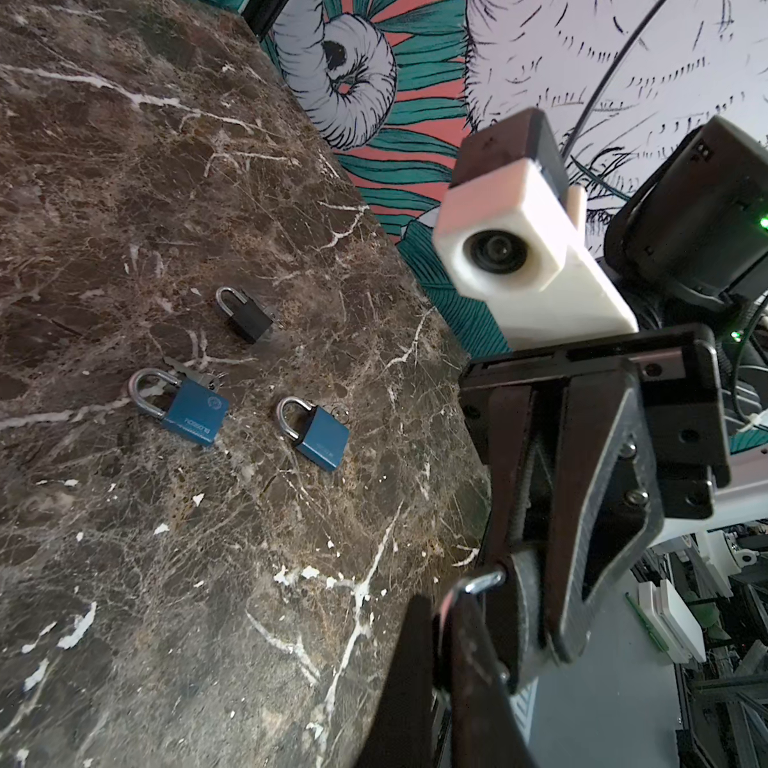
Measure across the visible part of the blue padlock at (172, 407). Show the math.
Real size ≈ 3.5 cm
Opposite edges: (164, 426), (186, 378)
Size in pixels = √((186 − 164)² + (426 − 378)²) = 53 px
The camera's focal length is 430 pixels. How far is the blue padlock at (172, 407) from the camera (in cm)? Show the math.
Distance from the camera = focal length × real size / size in pixels = 430 × 3.5 / 53 = 28.4 cm
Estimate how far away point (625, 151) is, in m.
0.59
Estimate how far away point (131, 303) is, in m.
0.32
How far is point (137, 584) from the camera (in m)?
0.25
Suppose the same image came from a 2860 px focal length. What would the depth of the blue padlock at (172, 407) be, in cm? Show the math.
Distance from the camera = focal length × real size / size in pixels = 2860 × 3.5 / 53 = 188.9 cm
